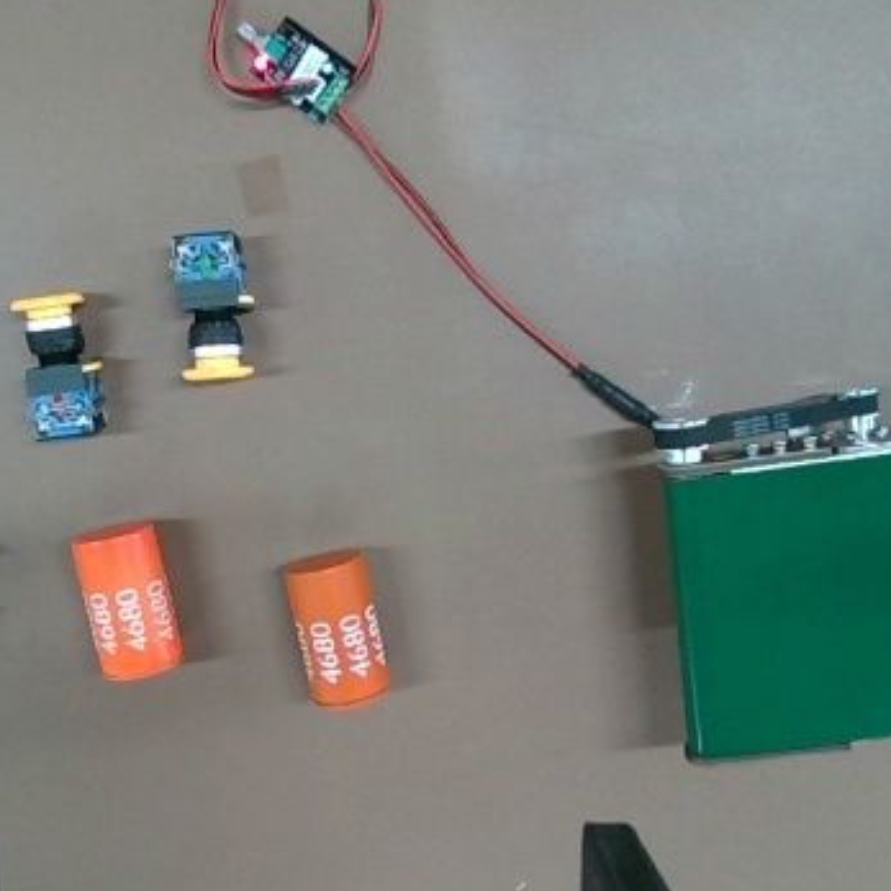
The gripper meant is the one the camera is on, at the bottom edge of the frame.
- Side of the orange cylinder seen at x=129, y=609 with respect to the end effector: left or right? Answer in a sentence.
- For alignment with the orange cylinder seen at x=129, y=609, the direction of travel is left.
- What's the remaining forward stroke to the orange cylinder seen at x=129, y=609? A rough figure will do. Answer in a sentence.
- The fingertips would come level with the orange cylinder seen at x=129, y=609 after a forward move of 37 centimetres.
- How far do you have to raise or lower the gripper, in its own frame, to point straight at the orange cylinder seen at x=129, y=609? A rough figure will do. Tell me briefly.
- Shift 4 centimetres down.
